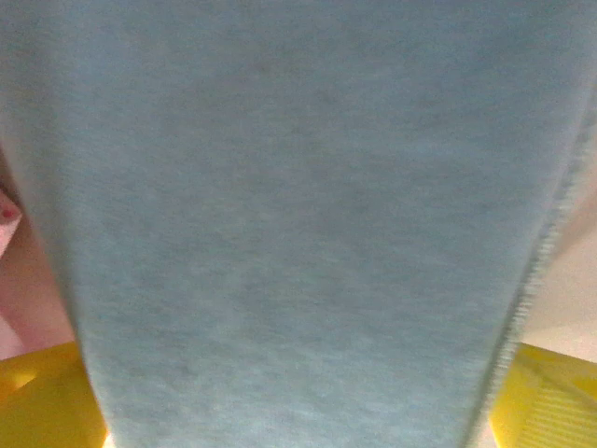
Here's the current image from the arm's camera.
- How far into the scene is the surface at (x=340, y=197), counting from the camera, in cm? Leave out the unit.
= 6.9
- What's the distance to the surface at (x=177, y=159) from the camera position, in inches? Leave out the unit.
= 2.7
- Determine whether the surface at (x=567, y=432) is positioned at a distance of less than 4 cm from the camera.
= no
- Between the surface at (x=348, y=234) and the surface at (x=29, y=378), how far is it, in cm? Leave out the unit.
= 6.8
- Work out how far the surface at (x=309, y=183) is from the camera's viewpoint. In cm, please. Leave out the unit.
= 6.8
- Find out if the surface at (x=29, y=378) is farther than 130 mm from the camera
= no
